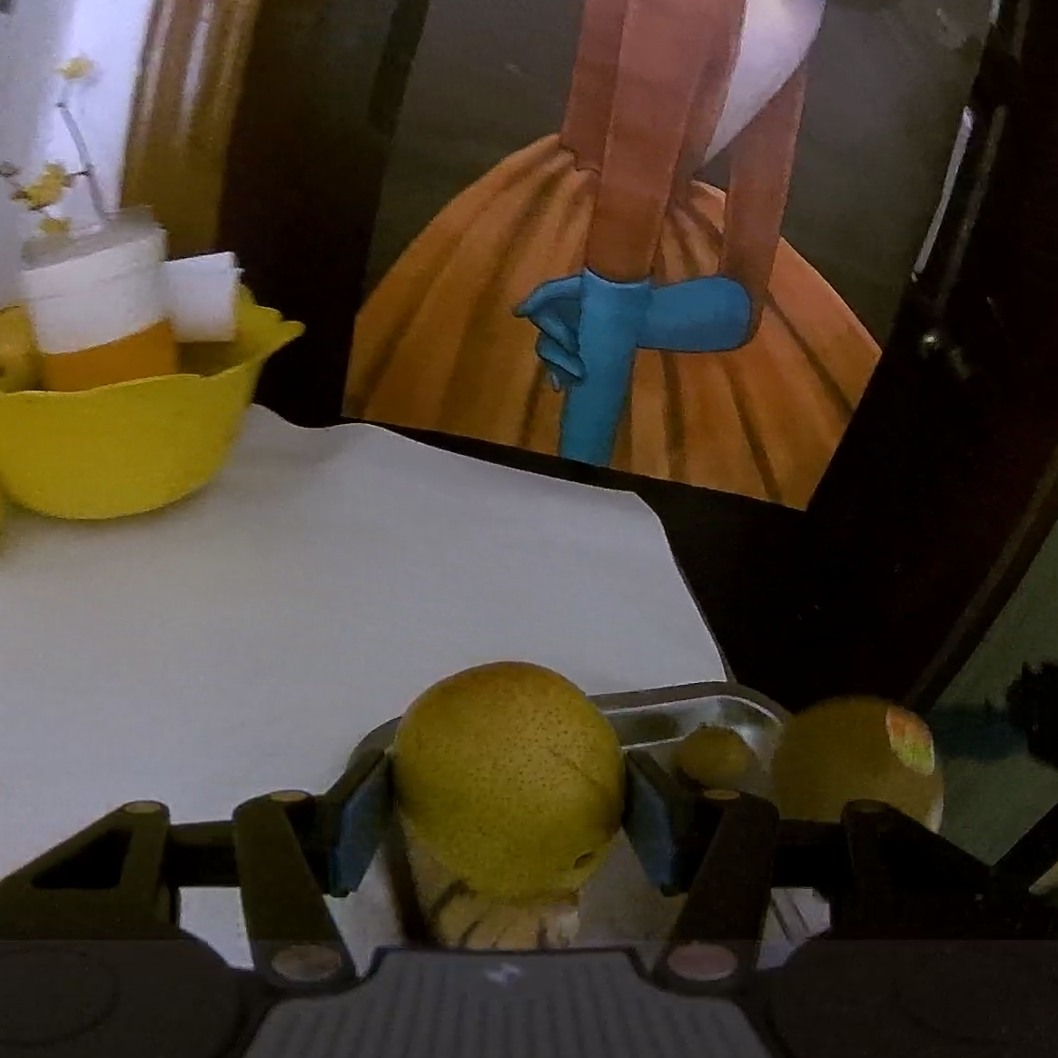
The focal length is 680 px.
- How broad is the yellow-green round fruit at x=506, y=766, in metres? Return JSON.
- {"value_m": 0.05}
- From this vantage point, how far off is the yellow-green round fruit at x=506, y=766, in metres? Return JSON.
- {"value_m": 0.14}
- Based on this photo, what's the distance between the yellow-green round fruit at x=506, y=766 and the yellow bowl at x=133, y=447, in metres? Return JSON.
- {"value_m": 0.26}
